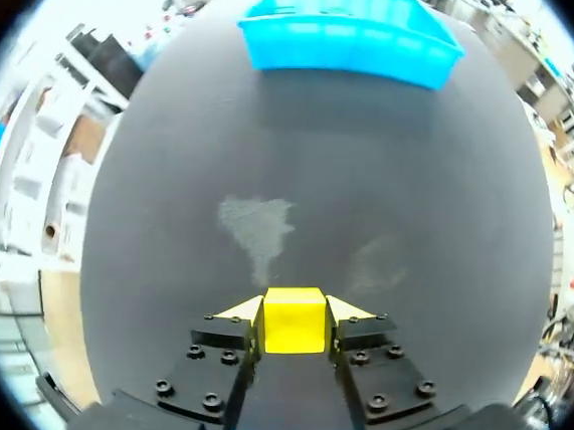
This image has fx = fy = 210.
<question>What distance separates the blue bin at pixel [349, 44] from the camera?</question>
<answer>14.8 cm</answer>
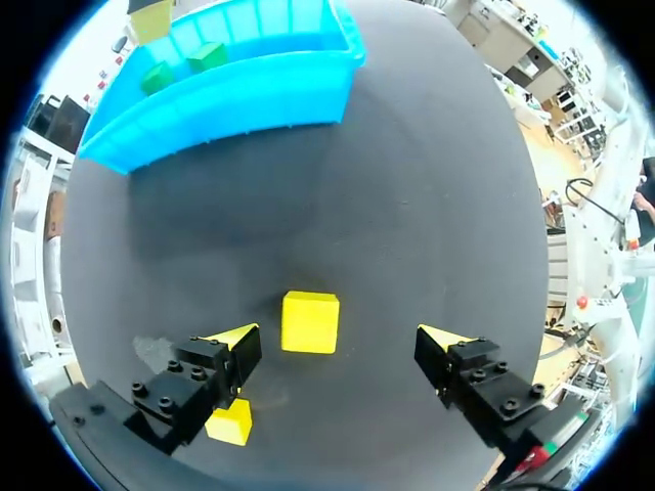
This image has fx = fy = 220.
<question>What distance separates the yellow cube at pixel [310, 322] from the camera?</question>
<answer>10.9 cm</answer>
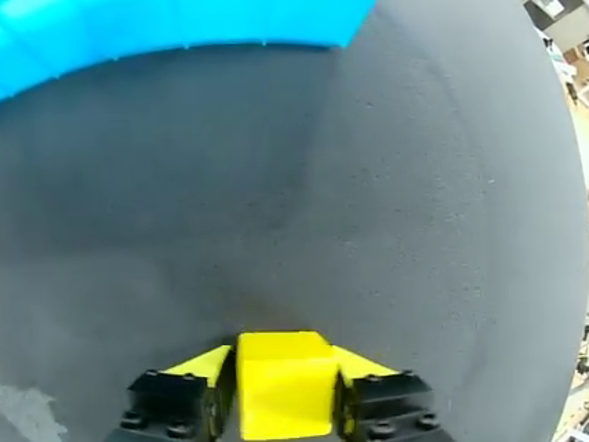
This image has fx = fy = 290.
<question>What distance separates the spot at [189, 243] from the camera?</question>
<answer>10.4 cm</answer>
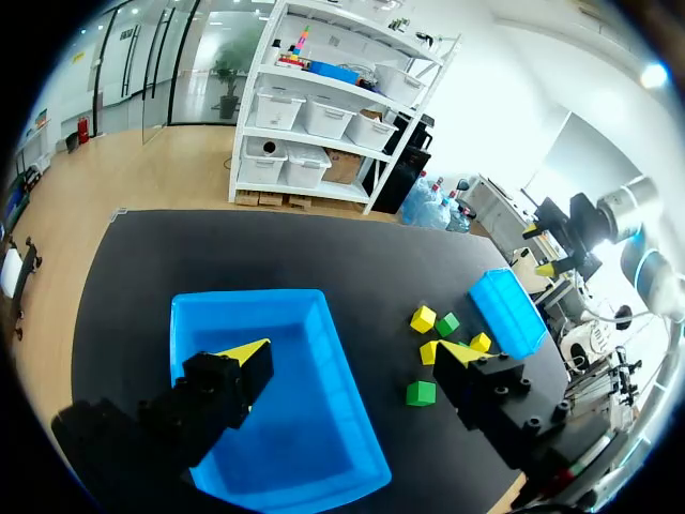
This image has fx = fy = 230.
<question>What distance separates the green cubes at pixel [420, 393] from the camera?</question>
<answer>25.4 cm</answer>
